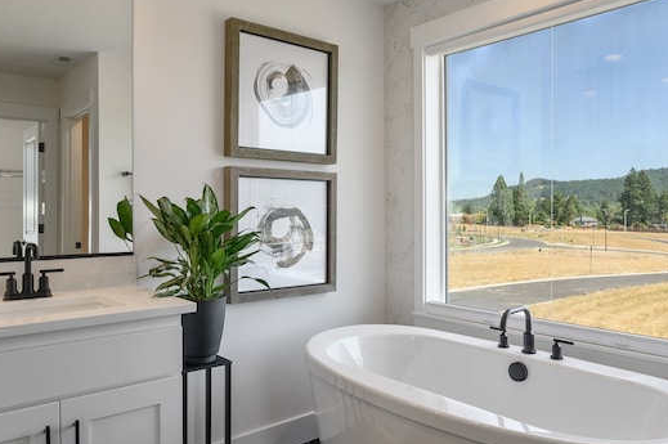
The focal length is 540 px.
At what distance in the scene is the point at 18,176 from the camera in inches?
84.7

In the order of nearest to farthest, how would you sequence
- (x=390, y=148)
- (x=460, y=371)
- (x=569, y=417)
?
(x=569, y=417), (x=460, y=371), (x=390, y=148)

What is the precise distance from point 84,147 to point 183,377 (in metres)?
1.03

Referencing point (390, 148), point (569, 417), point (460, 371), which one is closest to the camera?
point (569, 417)

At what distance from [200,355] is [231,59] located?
4.56 ft

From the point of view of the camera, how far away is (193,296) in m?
2.20

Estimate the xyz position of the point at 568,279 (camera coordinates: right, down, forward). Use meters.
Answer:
(1.13, 0.28, 2.56)

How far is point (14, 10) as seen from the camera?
2.14 metres

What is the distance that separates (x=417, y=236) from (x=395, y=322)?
1.89 ft

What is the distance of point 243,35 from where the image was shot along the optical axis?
266cm

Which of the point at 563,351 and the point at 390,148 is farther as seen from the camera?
the point at 390,148

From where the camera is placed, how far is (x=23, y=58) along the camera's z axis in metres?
2.16

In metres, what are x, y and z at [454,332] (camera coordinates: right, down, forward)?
(0.66, 0.60, 2.92)

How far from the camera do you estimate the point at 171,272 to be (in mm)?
2469

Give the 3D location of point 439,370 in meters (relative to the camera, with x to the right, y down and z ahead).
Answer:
(0.50, 0.71, 2.57)

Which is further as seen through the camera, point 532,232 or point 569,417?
point 532,232

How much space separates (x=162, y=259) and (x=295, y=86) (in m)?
1.14

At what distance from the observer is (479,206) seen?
2.99 m

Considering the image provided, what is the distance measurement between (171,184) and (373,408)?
4.42 ft

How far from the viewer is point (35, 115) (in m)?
2.19

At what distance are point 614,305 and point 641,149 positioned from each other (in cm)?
70

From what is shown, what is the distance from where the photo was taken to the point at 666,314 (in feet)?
7.29
